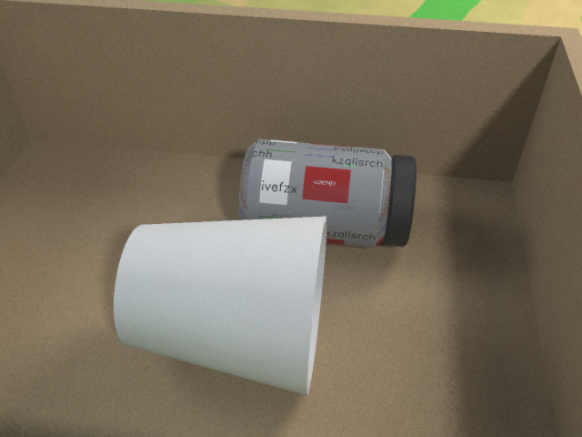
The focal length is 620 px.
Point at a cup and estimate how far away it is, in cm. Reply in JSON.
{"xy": [226, 296], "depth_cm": 28.3}
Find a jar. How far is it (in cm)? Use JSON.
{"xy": [332, 189], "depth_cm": 36.8}
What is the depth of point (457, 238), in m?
0.416
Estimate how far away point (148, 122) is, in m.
0.464
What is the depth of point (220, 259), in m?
0.291
